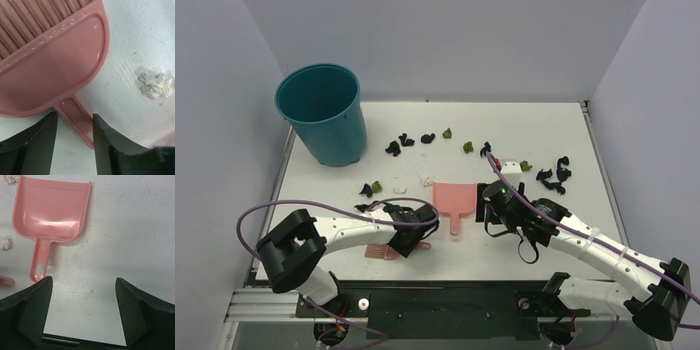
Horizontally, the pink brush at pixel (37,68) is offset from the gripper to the left.
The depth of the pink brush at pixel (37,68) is 117 mm.
